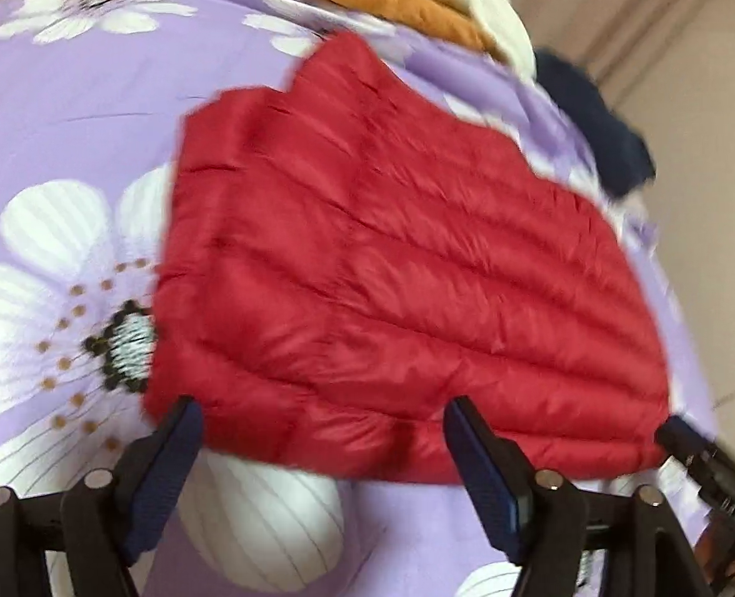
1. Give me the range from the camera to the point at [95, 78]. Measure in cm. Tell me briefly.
Roughly 22 centimeters from the viewpoint.
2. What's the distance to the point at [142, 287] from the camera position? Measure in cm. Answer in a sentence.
Its depth is about 16 centimeters.
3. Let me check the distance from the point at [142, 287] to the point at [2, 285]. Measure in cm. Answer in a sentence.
It's about 8 centimeters.
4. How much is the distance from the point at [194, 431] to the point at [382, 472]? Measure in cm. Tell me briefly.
roughly 8 centimeters
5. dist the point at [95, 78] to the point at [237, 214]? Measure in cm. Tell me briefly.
Approximately 24 centimeters.
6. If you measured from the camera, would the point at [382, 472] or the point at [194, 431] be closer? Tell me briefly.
Closer: the point at [194, 431]
